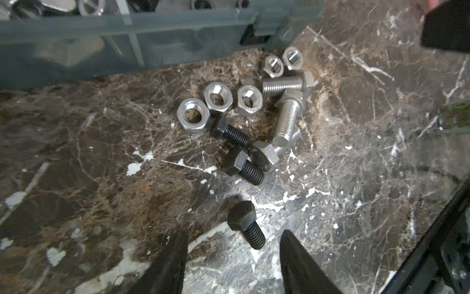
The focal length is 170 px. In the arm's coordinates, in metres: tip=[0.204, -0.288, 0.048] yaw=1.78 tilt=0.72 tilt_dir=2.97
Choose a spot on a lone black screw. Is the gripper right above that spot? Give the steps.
Lone black screw: at (245, 223)
Going straight down, the gripper lands at: (215, 224)
Gap right in the picture ≈ 0.017 m
Gap up in the picture ≈ 0.004 m
Picture right, in the arm's axes = (cos(yaw), sin(yaw)) = (cos(1.78), sin(1.78)) = (-0.208, 0.978)
Picture up, in the arm's axes = (-sin(yaw), cos(yaw)) = (-0.978, -0.208)
Move = gap right × picture right + gap up × picture up = 0.017 × (-0.208, 0.978) + 0.004 × (-0.978, -0.208) = (-0.007, 0.016) m
Target = tip + move = (0.204, -0.288) + (-0.007, 0.016) = (0.197, -0.272) m
Distance to move = √((-0.007)² + 0.016²) = 0.017 m
Lined up (within 0.02 m)? 0.017 < 0.02, so yes
